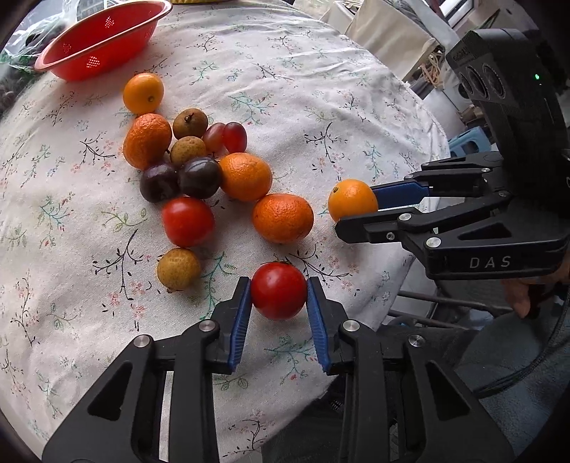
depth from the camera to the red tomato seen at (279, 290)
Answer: 0.105 m
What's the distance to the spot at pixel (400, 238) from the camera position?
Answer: 0.107 m
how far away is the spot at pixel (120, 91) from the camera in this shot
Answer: 0.149 m
